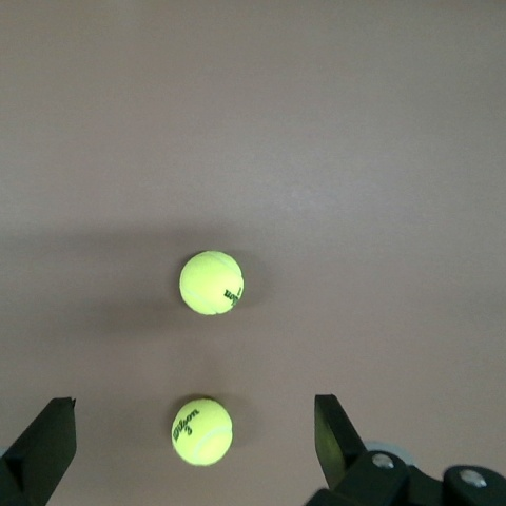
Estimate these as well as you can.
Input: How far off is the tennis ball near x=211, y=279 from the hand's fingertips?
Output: 0.254 m
